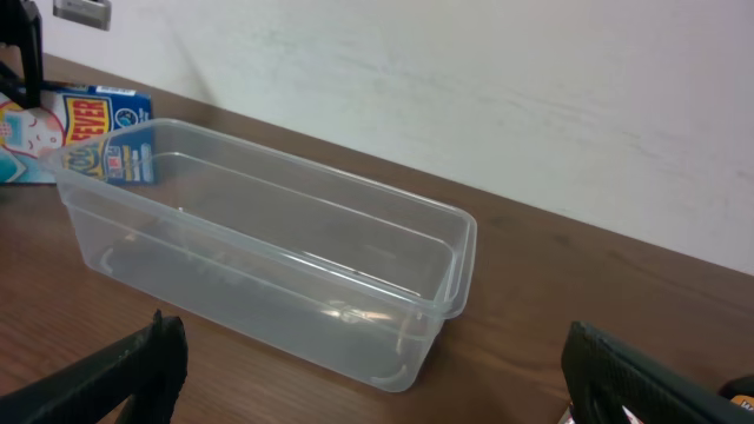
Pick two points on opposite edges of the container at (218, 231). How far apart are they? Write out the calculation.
Real span ≈ 15.4 cm
Edges: (223, 324), (279, 153)
Span in the image = √((279 − 223)² + (324 − 153)²) = 180 px
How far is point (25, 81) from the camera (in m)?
0.37
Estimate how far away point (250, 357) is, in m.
0.28
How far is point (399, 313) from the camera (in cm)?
23.1
